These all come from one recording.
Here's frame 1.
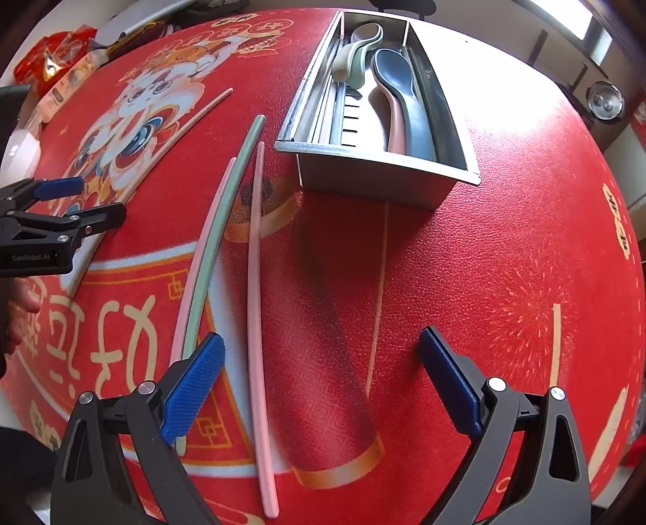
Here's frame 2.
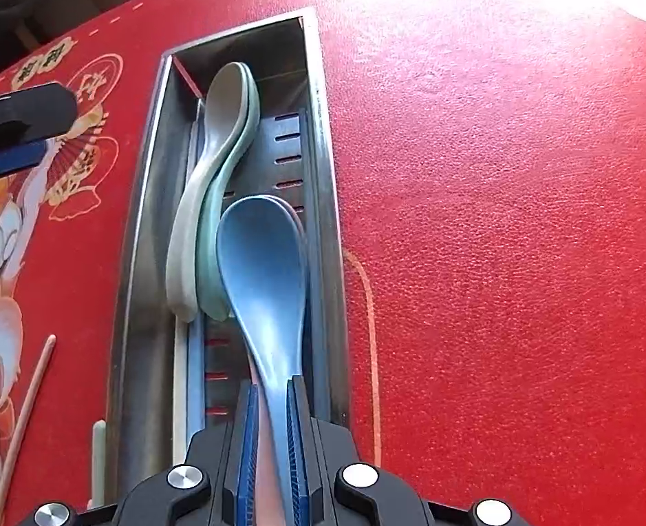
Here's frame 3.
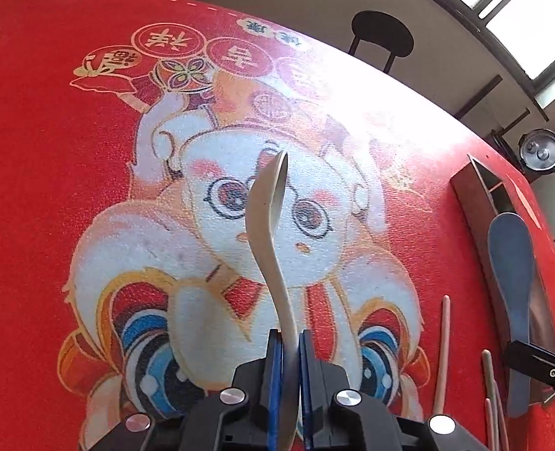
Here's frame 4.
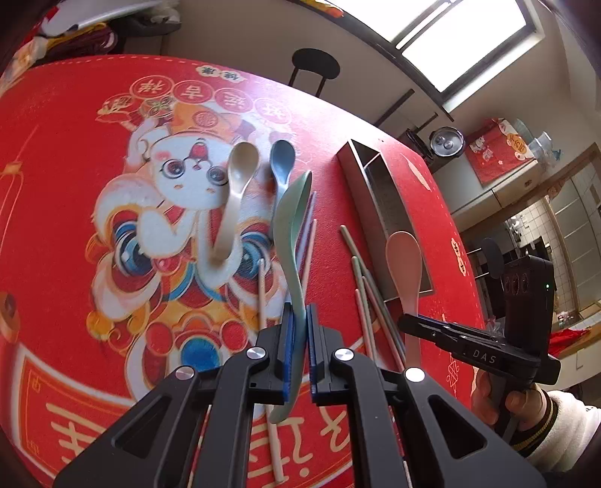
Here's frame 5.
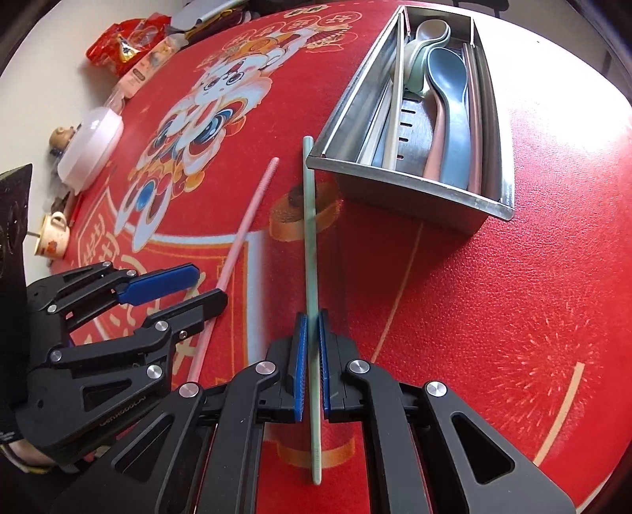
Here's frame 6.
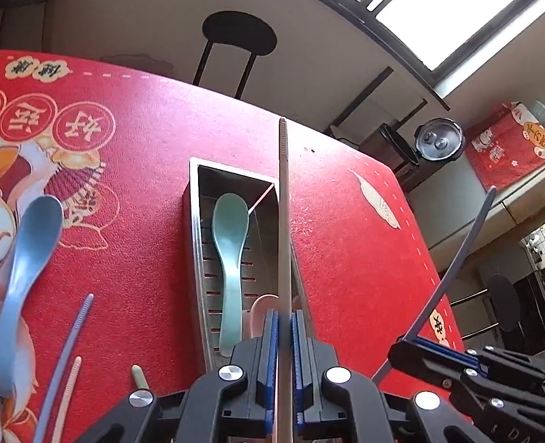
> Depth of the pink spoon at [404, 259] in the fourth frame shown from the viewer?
About 22.5 centimetres.
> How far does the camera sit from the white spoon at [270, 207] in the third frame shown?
The white spoon at [270, 207] in the third frame shown sits about 13.9 centimetres away.
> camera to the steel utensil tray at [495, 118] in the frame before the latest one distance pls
I'd say 8.9 centimetres.
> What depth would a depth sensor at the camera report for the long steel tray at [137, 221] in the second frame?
17.8 centimetres from the camera.
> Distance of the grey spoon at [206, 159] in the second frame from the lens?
Somewhere near 20.7 centimetres.
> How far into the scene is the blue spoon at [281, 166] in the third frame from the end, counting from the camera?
28.4 centimetres or so.
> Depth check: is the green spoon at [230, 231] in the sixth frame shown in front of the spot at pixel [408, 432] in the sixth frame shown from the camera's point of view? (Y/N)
N
